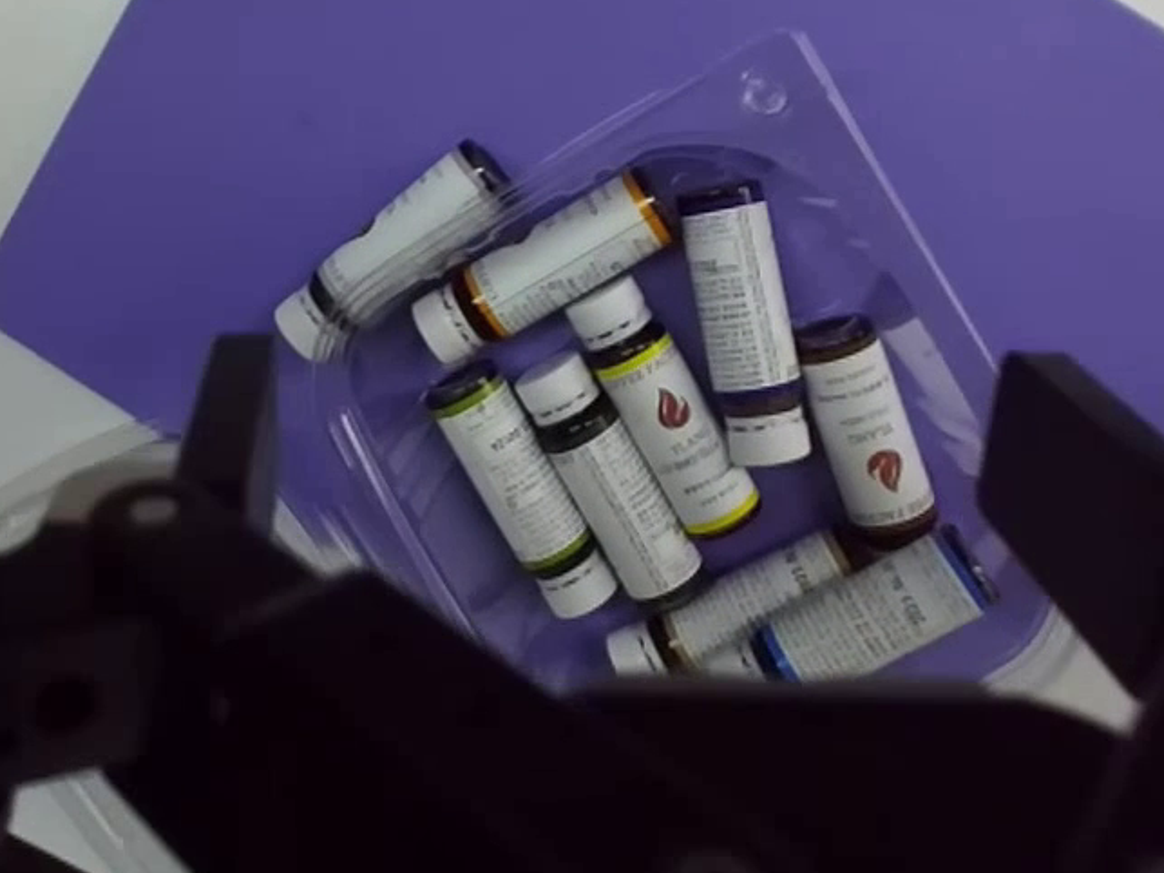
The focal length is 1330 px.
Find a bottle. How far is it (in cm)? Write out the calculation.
Pixel: (638, 363)
Edge pixels: (594, 292), (734, 527)
Size in the image = √((734 - 594)² + (527 - 292)²) = 274 px
Actual size ≈ 7.8 cm
Distance = focal length · actual size / size in the image = 1330 · 7.8 / 274 = 37.9 cm
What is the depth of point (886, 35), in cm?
37.2
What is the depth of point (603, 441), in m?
0.380
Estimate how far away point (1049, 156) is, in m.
0.372
